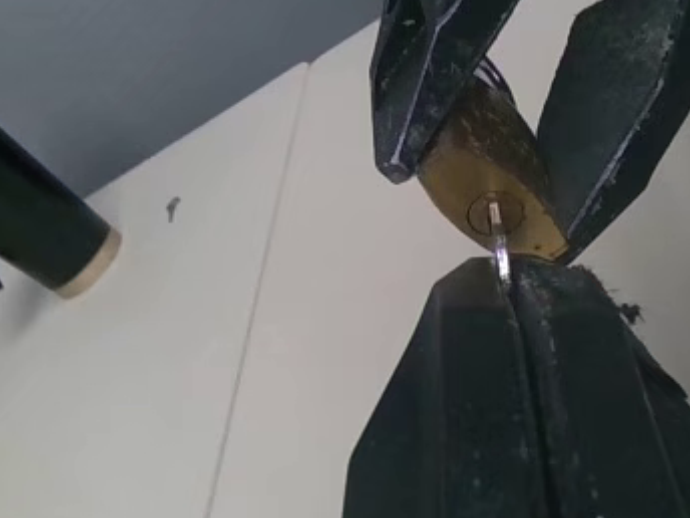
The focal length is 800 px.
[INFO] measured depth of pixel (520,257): 0.091 metres
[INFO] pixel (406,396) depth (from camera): 0.072 metres
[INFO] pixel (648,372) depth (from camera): 0.070 metres
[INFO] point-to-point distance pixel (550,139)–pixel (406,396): 0.060 metres
